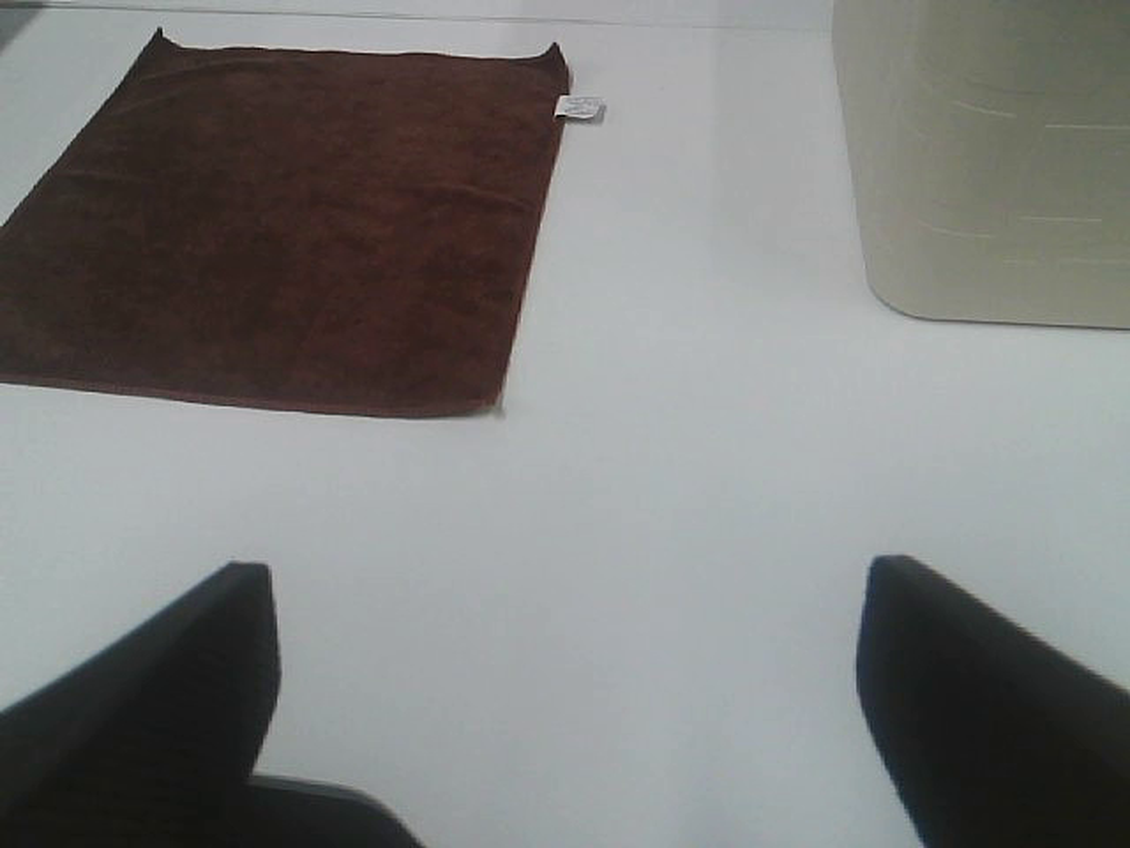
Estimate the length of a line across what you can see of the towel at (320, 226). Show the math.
Actual size ≈ 31.8 cm
Edge pixels: (11, 217), (537, 233)
Apparent size = √((537 − 11)² + (233 − 217)²) = 526 px
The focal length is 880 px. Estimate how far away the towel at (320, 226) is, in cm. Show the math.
Depth = focal length × actual size / apparent size = 880 × 31.8 / 526 = 53.2 cm
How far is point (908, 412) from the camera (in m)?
0.43
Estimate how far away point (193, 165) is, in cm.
56.6
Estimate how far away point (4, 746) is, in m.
0.07
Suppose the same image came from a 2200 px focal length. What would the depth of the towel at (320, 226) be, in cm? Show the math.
Depth = focal length × actual size / apparent size = 2200 × 31.8 / 526 = 133.0 cm
